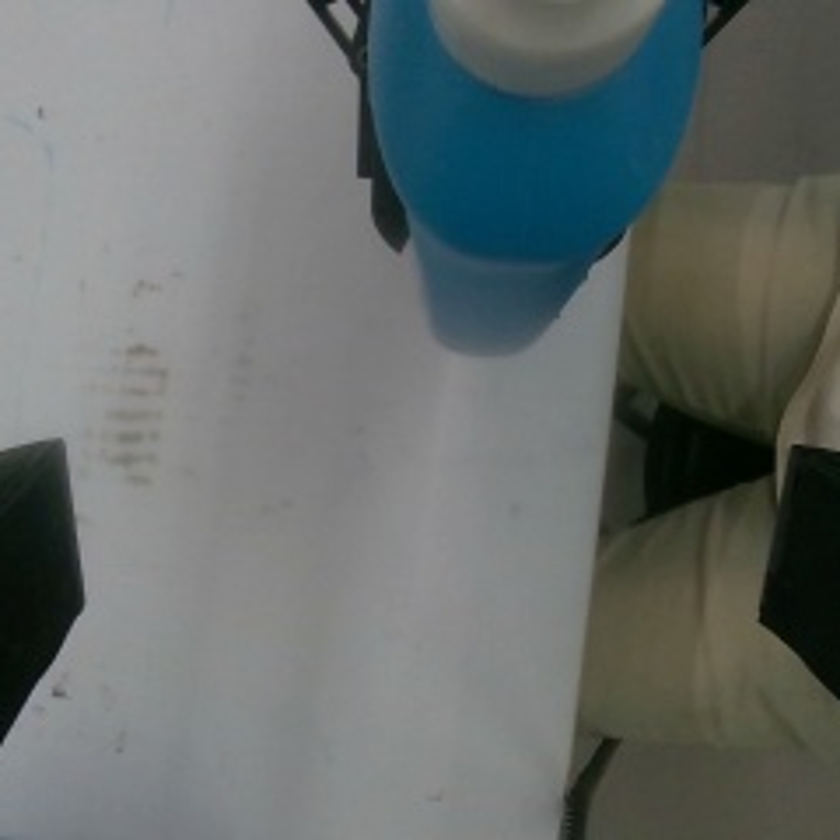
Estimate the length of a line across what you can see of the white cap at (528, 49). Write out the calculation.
True size ≈ 2.4 cm
Opposite edges: (446, 49), (635, 49)
Apparent size = 635 − 446 = 189 px
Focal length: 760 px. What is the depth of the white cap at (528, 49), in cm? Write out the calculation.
Distance = focal length × true size ÷ apparent size = 760 × 2.4 ÷ 189 = 9.7 cm
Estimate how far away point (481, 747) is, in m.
0.370
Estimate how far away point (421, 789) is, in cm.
37.1
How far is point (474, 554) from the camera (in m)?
0.376
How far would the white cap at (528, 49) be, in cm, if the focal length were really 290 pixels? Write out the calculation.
Distance = focal length × true size ÷ apparent size = 290 × 2.4 ÷ 189 = 3.7 cm
